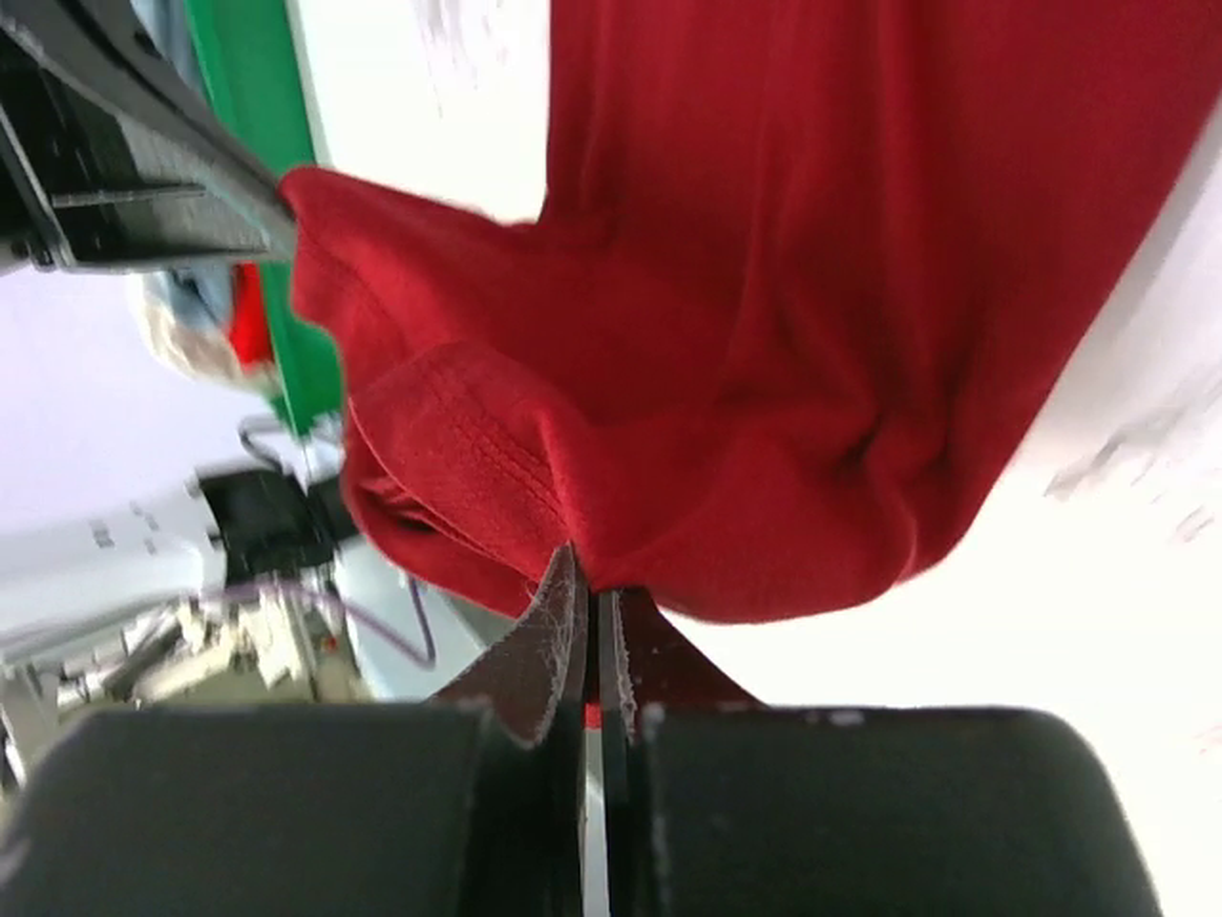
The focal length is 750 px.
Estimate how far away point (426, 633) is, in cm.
69.4
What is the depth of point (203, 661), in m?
1.451
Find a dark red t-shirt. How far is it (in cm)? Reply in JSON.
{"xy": [802, 287], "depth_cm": 19.8}
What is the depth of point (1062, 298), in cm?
15.9
